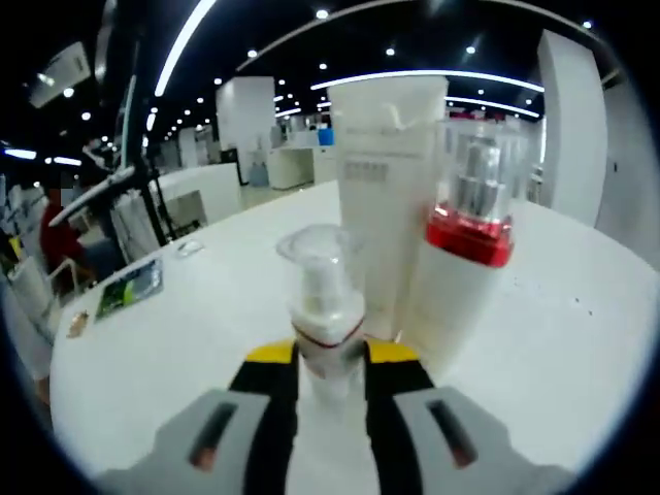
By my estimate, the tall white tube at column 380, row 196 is 90 mm from the camera.
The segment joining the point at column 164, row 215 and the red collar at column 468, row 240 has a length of 1606 mm.
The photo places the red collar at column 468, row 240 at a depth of 64 mm.
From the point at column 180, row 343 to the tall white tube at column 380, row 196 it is 225 mm.
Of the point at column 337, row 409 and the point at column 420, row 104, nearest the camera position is the point at column 420, row 104.
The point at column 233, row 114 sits 3403 mm from the camera.
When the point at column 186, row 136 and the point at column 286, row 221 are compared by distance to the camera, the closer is the point at column 286, row 221.
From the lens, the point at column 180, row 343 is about 164 mm away.
